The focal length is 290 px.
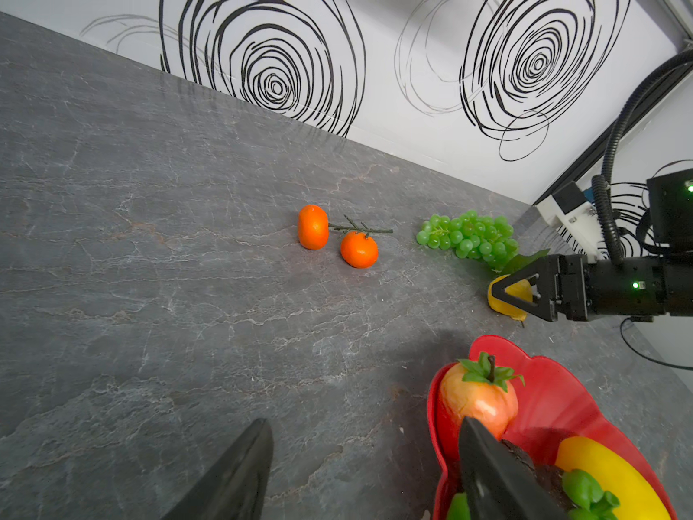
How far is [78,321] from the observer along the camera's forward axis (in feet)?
0.657

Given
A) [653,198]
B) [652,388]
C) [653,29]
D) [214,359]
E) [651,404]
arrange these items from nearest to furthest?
[214,359]
[653,198]
[651,404]
[652,388]
[653,29]

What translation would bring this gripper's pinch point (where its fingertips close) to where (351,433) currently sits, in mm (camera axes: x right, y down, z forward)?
(-2, 71, 124)

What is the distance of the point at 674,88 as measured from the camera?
1.943 ft

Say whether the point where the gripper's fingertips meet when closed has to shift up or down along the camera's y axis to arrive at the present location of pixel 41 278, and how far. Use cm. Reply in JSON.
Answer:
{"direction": "up", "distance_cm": 4.1}

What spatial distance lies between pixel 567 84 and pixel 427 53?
334 millimetres

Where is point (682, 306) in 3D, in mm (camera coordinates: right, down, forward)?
(303, 39, 238)

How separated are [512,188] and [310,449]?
31.41 inches

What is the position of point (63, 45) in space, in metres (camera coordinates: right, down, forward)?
(-0.336, -0.240, 0.378)

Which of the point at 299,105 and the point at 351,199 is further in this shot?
the point at 299,105

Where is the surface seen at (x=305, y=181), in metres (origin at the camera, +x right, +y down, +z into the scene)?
(-0.054, -0.099, 0.402)

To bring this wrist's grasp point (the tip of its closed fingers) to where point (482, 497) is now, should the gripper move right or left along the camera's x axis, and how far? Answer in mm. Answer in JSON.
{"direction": "right", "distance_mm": 30}

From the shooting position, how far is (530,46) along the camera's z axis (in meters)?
0.529

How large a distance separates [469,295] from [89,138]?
45.5 cm

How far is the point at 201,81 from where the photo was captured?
0.487 metres

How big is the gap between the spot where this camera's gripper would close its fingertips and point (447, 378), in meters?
0.134

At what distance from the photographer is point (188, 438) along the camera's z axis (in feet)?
0.597

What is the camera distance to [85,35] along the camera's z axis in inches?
16.91

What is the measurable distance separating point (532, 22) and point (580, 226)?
0.408 meters

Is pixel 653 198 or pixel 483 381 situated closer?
pixel 483 381

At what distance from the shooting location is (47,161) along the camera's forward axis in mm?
267

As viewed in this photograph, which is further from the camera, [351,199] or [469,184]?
[469,184]

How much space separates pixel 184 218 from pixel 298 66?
1.152ft

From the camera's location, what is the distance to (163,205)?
0.935 ft

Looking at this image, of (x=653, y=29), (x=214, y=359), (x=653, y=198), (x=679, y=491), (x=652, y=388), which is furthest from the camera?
(x=653, y=29)

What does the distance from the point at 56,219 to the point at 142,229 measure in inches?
2.08

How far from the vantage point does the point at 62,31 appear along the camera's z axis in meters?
0.421
